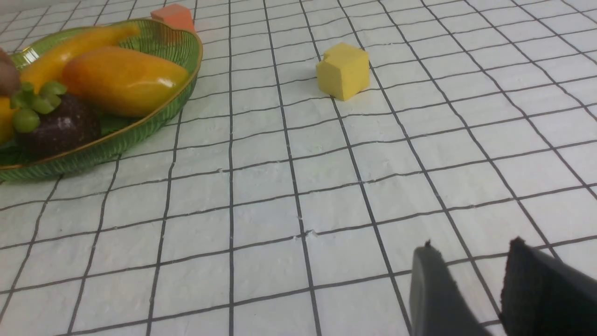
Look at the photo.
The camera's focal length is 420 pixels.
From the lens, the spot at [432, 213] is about 29 centimetres away.
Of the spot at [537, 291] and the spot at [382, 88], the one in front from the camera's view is the spot at [537, 291].
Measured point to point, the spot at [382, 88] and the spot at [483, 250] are 20 centimetres apart.
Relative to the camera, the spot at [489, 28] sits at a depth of 47 centimetres.
